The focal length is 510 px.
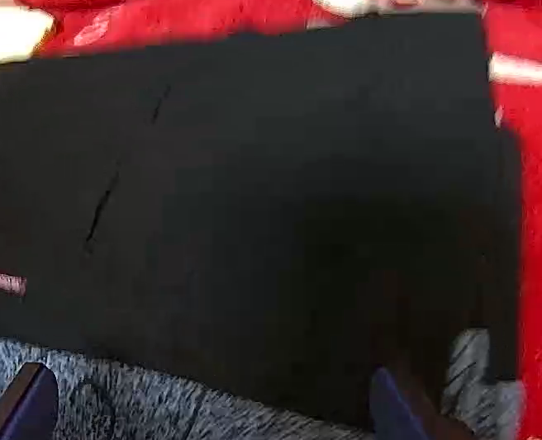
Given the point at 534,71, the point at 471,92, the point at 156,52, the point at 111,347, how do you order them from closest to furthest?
the point at 111,347 → the point at 471,92 → the point at 156,52 → the point at 534,71

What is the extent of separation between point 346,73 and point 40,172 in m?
0.124

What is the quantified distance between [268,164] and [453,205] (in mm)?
60

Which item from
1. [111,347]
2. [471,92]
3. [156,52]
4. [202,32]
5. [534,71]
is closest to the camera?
[111,347]

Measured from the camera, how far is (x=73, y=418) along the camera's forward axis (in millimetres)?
133

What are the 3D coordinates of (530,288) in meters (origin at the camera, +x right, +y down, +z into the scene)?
(0.103, 0.026, 0.182)

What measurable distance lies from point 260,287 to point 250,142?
0.053 meters

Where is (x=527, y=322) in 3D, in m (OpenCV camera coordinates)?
(0.098, 0.038, 0.174)

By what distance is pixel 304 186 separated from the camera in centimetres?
15.7

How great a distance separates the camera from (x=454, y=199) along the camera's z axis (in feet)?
0.483

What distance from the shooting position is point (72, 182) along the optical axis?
18.0 cm

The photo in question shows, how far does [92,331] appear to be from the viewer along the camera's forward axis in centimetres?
14.6

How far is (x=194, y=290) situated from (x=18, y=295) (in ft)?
0.217

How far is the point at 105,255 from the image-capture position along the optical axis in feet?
0.523

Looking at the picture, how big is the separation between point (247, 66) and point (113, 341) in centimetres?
11.5

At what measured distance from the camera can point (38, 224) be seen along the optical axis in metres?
0.174

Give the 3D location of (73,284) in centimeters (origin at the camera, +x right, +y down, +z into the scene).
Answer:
(-6.4, 2.1, 15.6)

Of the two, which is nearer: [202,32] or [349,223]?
[349,223]

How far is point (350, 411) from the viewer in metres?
0.119

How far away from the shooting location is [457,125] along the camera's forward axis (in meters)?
0.161

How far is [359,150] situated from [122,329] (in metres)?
0.092

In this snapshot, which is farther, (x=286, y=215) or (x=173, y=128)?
(x=173, y=128)

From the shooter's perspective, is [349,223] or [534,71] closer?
[349,223]
